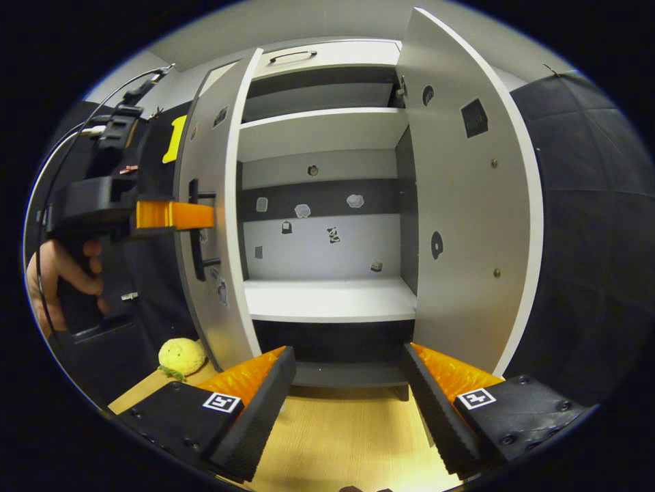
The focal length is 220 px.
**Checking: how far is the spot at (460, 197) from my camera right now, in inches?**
Looks like 7.6in.

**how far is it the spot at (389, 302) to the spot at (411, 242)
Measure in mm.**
Approximately 170mm.

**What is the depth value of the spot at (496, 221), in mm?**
The depth is 133mm.

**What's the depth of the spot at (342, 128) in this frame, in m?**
About 0.453m from the camera.

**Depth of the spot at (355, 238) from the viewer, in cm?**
The camera is 63.7cm from the spot at (355, 238).

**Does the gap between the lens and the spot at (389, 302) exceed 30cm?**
yes

